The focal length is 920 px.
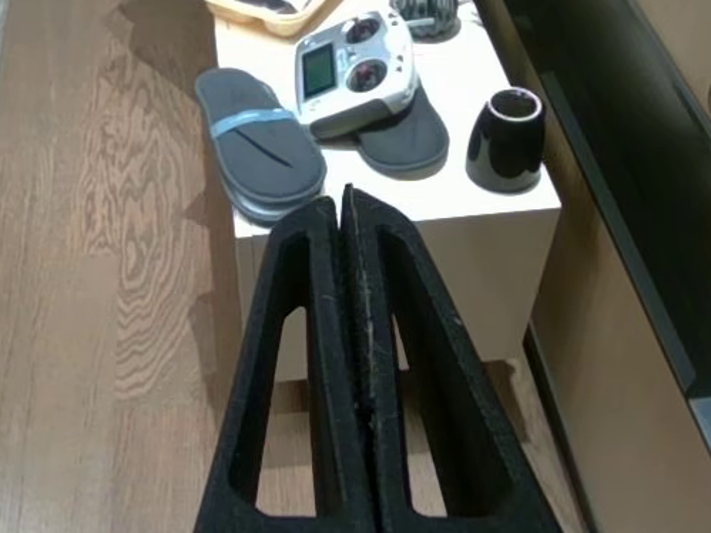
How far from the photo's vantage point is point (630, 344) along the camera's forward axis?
111.4cm

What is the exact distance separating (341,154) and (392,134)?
0.07 meters

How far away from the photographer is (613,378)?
1169mm

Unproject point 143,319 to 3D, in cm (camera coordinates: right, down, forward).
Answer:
(-35.5, 8.2, 146.8)

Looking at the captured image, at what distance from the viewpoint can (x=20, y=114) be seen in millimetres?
1790

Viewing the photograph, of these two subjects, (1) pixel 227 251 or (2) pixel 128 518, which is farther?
(1) pixel 227 251

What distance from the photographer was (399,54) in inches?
45.33

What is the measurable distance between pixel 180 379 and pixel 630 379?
0.66 meters

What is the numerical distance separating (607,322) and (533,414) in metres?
0.28

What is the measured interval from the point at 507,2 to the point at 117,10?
1.03 m

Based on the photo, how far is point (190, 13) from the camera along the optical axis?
2036mm

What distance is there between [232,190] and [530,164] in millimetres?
360

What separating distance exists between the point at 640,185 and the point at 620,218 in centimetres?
5.8

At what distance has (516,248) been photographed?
1.18m

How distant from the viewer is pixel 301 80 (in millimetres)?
1180

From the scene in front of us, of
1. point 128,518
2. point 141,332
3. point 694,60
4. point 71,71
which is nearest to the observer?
point 694,60

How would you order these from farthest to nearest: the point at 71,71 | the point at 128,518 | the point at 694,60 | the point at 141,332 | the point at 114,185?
the point at 71,71
the point at 114,185
the point at 141,332
the point at 128,518
the point at 694,60

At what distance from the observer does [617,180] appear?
44.31 inches

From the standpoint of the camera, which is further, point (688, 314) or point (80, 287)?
point (80, 287)

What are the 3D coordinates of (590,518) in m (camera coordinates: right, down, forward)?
(0.307, 0.334, 1.266)

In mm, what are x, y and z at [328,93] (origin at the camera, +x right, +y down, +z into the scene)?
(-42, -221, 1149)

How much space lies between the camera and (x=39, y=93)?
1835mm

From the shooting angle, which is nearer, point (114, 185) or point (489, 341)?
point (489, 341)
